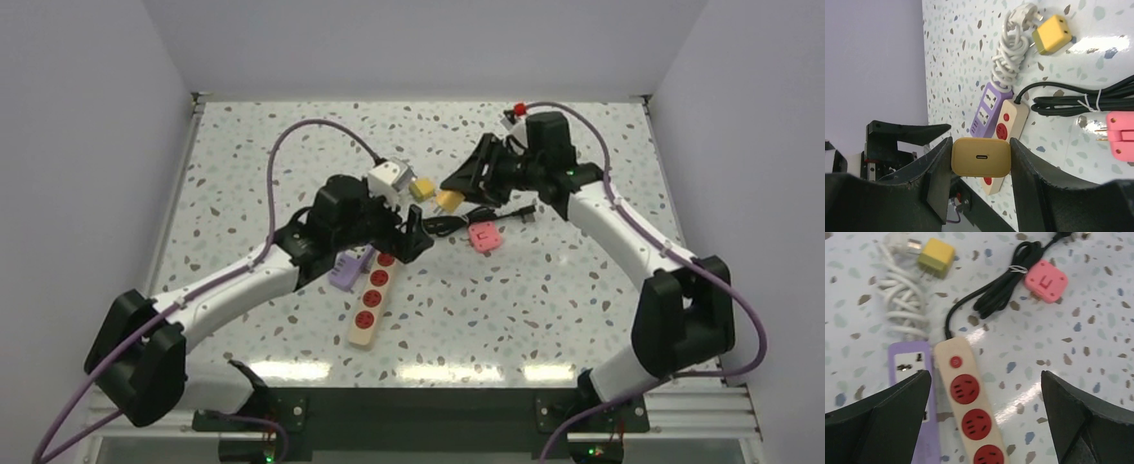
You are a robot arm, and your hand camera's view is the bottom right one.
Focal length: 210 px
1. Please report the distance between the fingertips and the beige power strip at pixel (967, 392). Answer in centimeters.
11.5
